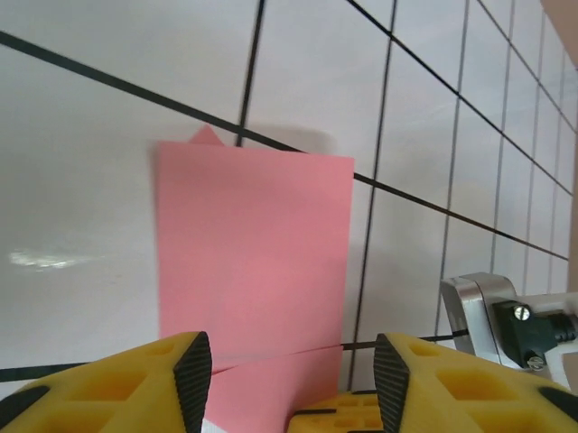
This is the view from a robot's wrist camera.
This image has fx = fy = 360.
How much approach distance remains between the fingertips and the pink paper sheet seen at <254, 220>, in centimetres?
7.9 cm
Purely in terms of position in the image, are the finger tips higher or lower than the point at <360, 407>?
higher
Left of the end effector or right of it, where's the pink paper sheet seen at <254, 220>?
left
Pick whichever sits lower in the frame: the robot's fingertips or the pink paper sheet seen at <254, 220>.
the robot's fingertips
